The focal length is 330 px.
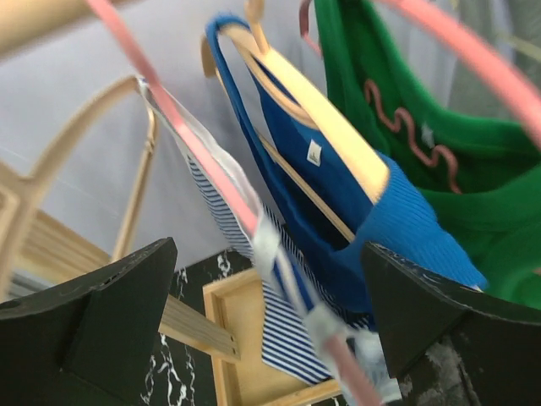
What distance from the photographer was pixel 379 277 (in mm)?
129

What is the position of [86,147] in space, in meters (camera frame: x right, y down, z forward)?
(-0.246, -0.078, 0.435)

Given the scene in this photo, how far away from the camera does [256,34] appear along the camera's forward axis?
0.601ft

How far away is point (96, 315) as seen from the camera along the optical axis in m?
0.083

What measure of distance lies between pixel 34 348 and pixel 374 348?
21.8 cm

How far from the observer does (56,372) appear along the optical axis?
0.224 ft

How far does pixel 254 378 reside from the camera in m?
0.554

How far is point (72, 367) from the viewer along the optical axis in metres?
0.074

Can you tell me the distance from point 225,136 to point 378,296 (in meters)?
0.408

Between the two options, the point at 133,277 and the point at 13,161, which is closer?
the point at 133,277

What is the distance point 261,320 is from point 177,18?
490mm

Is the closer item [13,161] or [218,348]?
[13,161]

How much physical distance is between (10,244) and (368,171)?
23.7 centimetres

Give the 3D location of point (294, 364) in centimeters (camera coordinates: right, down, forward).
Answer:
(3.7, 26.0, 53.6)

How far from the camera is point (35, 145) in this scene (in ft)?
1.348

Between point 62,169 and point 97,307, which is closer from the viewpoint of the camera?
point 97,307

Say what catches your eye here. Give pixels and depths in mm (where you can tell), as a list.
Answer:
- striped strap (270, 331): 574 mm
- pink hanger (218, 182)
- wooden hanger (332, 129)

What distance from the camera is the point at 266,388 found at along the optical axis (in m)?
0.540
